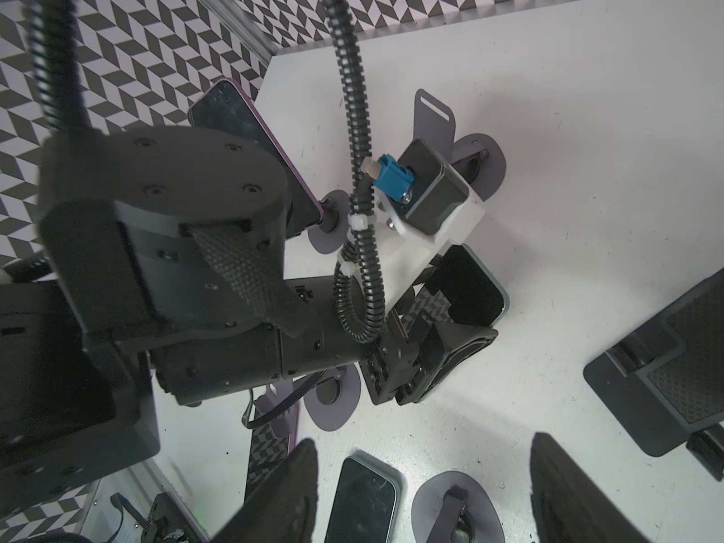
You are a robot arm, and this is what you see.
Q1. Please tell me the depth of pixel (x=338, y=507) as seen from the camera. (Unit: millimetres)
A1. 314 millimetres, roughly.

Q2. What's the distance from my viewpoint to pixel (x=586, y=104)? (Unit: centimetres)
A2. Estimated at 27.7 centimetres.

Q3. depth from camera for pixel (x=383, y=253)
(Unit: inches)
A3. Around 6.6 inches.

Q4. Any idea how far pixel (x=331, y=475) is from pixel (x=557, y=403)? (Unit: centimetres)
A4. About 24.3 centimetres apart.

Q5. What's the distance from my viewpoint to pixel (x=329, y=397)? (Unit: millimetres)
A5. It's 352 millimetres away.

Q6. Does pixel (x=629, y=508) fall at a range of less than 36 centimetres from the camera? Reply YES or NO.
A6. YES.

